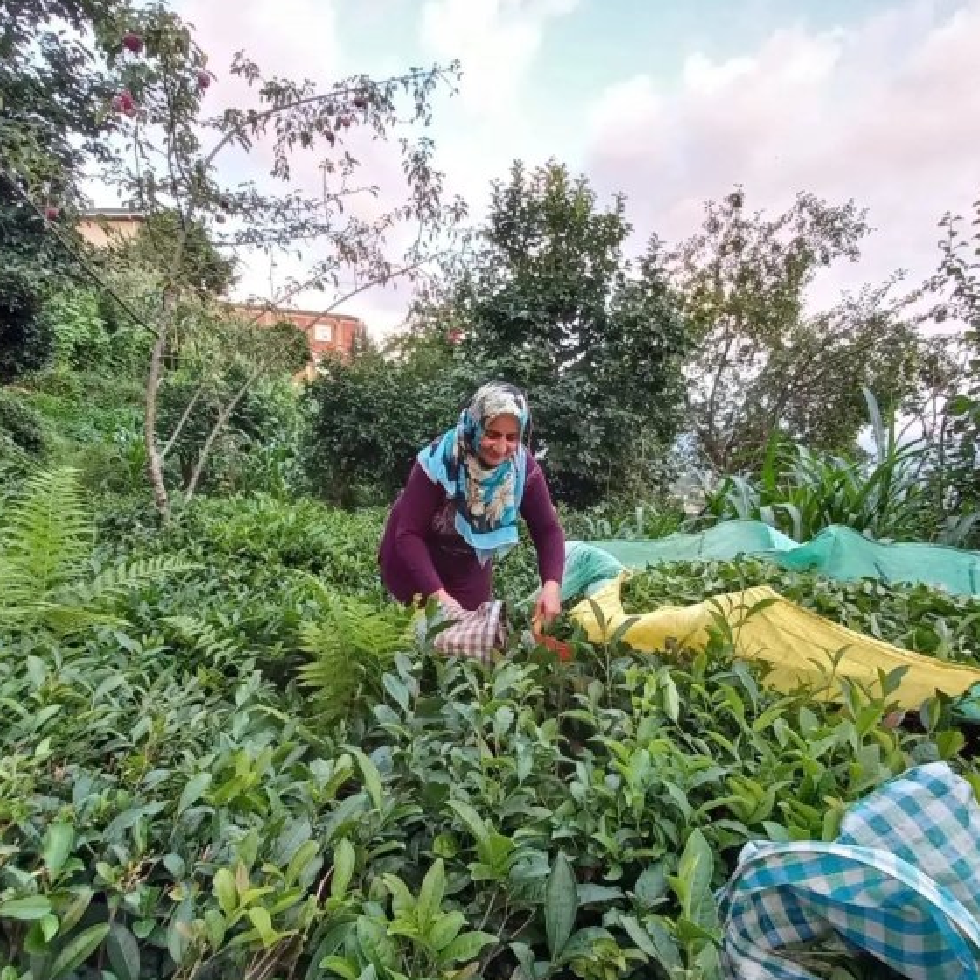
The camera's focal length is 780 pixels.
Estimate the checkered cloth at (473, 632)'s real width, not how big it looks in the image. (in m) Just the number.
=> 0.28
How far is it from the checkered cloth at (473, 632) over to the yellow tarp at (781, 643) in m? Just the number.
=> 1.12
